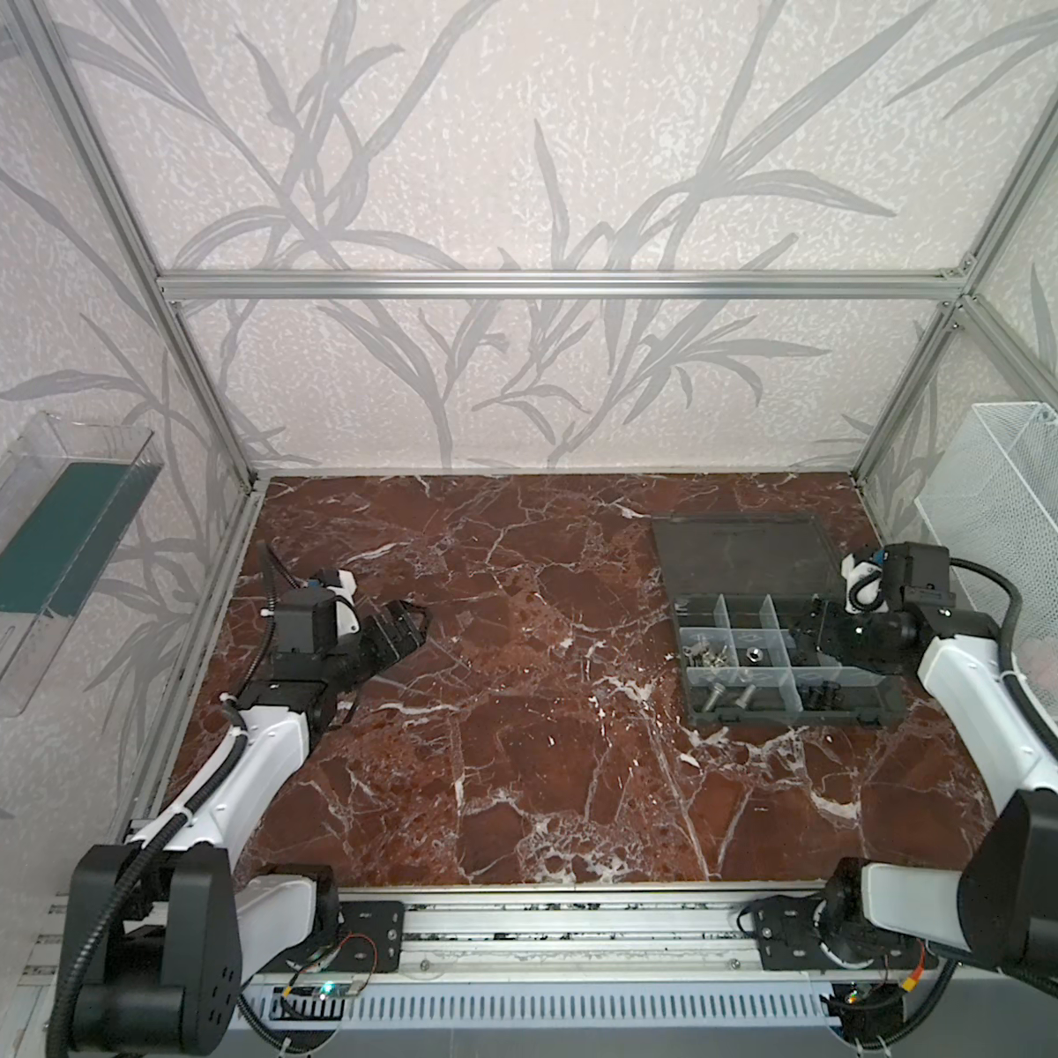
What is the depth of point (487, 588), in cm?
107.6
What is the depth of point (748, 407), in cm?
117.4
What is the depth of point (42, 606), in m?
0.601
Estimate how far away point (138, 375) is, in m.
0.961
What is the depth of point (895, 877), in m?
0.602
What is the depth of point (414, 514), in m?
1.179
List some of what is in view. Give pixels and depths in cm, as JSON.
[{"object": "aluminium rear crossbar", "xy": [955, 284], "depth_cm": 95.7}, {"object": "silver wing nut in box", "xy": [699, 653], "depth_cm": 96.2}, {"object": "aluminium base rail", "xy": [457, 931], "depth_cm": 76.8}]
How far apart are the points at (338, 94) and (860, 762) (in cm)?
110.1
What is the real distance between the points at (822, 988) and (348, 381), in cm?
107.8
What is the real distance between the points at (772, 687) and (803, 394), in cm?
52.8
